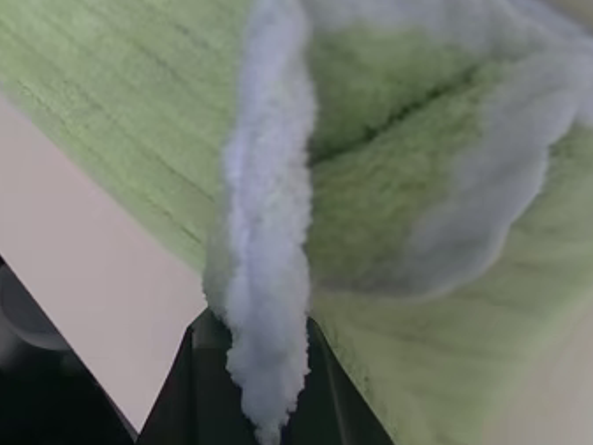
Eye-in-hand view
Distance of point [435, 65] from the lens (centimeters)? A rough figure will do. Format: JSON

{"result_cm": 19}

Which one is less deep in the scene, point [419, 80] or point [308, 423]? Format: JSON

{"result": "point [308, 423]"}

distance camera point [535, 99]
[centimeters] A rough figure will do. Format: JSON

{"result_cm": 18}

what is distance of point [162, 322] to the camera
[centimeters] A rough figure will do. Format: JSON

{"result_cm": 25}

